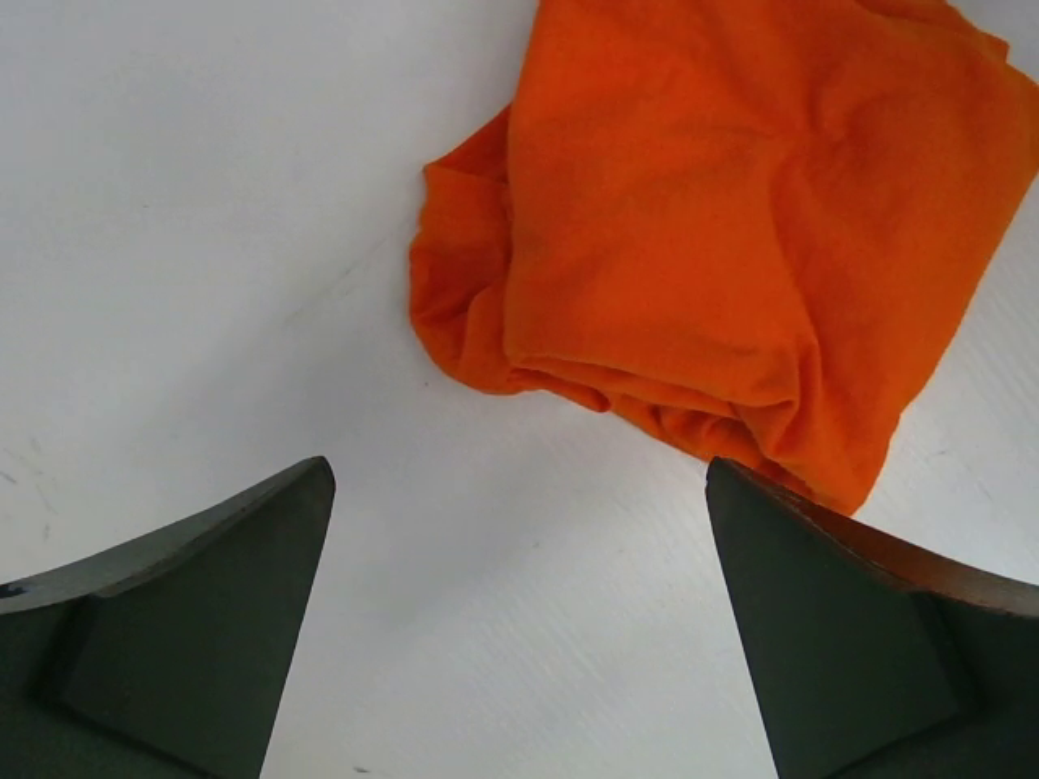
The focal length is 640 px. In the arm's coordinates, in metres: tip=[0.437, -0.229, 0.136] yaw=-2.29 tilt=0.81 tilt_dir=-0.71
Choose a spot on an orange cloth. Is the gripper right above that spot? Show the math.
Orange cloth: pixel (723, 228)
Going straight down, the gripper lands at: (522, 417)
Error right in the image: about 0.063 m
Error up in the image: about 0.066 m
Image right, in the arm's axes = (cos(yaw), sin(yaw)) = (cos(-2.29), sin(-2.29)) = (-0.659, -0.752)
Image up, in the arm's axes = (-sin(yaw), cos(yaw)) = (0.752, -0.659)
Move = error right * image right + error up * image up = 0.063 * (-0.659, -0.752) + 0.066 * (0.752, -0.659) = (0.008, -0.091) m
New position = tip + move = (0.437, -0.229) + (0.008, -0.091) = (0.445, -0.320) m
Distance to move = sqrt(0.008^2 + (-0.091)^2) = 0.091 m
Lined up (within 0.02 m)? 0.091 >= 0.02, so no
